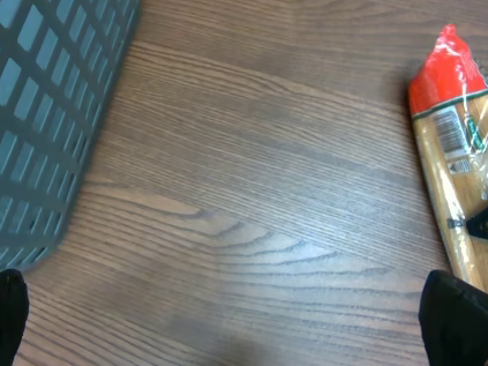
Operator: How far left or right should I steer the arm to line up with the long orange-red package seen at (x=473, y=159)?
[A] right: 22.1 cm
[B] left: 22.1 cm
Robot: [A]
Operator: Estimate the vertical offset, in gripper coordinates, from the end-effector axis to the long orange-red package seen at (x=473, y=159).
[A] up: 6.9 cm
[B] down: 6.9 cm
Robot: [B]
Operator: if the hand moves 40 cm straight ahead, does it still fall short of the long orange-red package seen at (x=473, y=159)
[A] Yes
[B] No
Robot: [B]
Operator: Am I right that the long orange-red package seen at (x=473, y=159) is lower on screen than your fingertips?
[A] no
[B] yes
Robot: [A]
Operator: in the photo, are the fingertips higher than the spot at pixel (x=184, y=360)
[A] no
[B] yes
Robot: [B]
